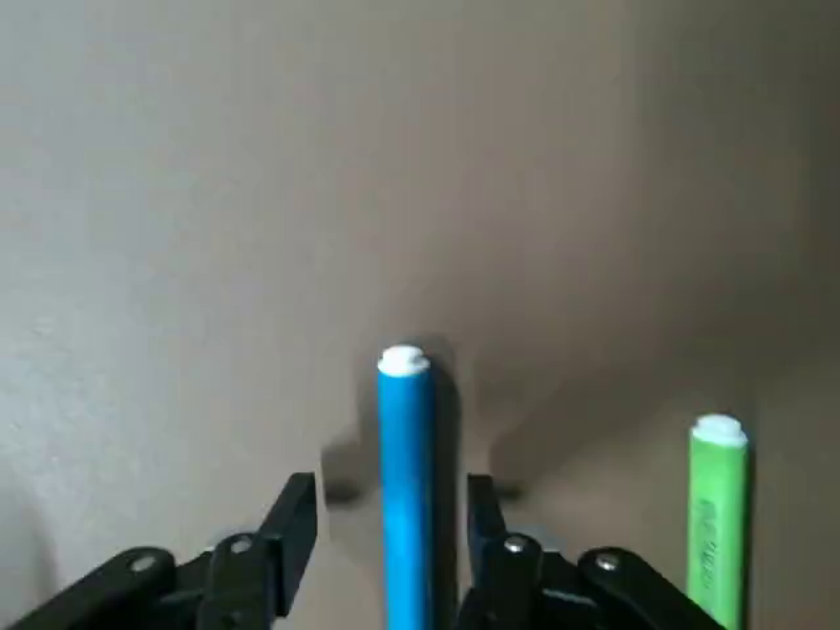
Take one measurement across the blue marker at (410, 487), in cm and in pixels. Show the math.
Actual size ≈ 1.5 cm
Edges: (382, 487), (431, 487)
Apparent size = 431 − 382 = 49 px
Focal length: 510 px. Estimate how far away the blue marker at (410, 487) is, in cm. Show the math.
Distance from the camera = focal length × actual size ÷ apparent size = 510 × 1.5 ÷ 49 = 15.6 cm
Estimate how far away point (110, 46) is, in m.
0.14
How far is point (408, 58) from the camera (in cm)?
14.2
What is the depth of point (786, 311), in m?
0.16
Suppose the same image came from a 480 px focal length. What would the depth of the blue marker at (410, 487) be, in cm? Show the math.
Distance from the camera = focal length × actual size ÷ apparent size = 480 × 1.5 ÷ 49 = 14.7 cm
